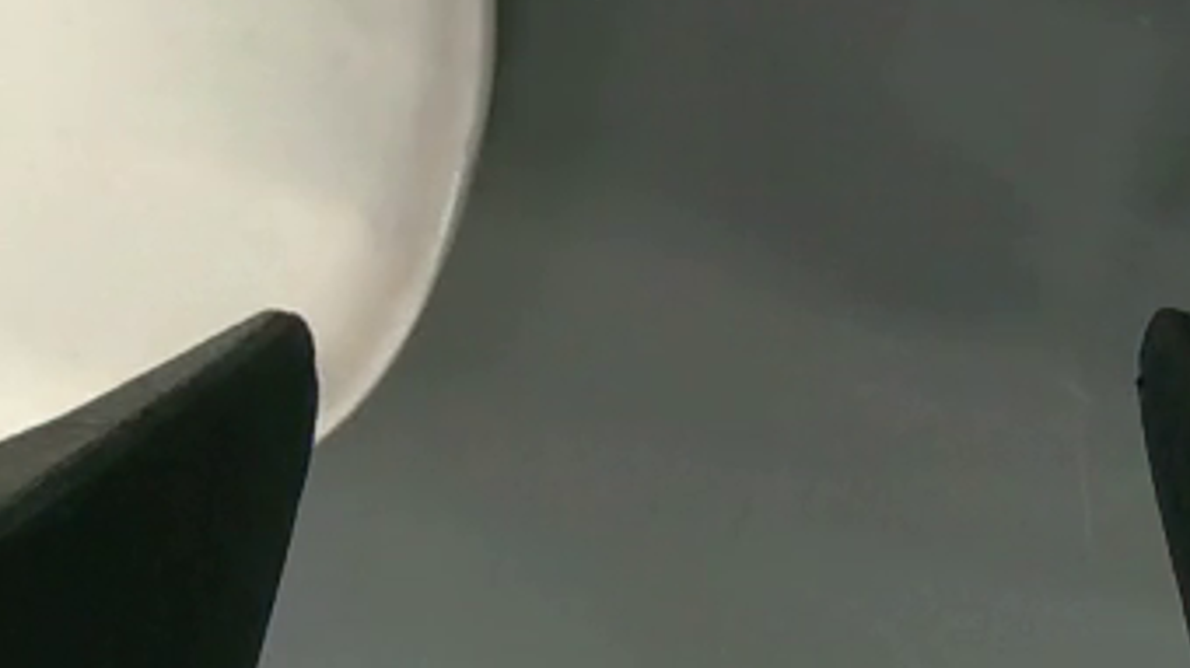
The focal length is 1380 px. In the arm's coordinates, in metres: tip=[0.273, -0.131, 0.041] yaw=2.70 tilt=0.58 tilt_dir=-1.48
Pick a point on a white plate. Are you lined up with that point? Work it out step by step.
White plate: pixel (12, 120)
Spot straight below the gripper: (804, 230)
Offset right in the picture ≈ -0.118 m
Offset up in the picture ≈ 0.003 m
Picture right, in the arm's axes = (cos(yaw), sin(yaw)) = (cos(2.70), sin(2.70)) = (-0.904, 0.427)
Picture up, in the arm's axes = (-sin(yaw), cos(yaw)) = (-0.427, -0.904)
Move = offset right × picture right + offset up × picture up = -0.118 × (-0.904, 0.427) + 0.003 × (-0.427, -0.904) = (0.105, -0.053) m
Target = tip + move = (0.273, -0.131) + (0.105, -0.053) = (0.378, -0.184) m
Length of the move = √(0.105² + (-0.053)²) = 0.118 m
Lined up (within 0.02 m)? 0.118 ≥ 0.02, so no
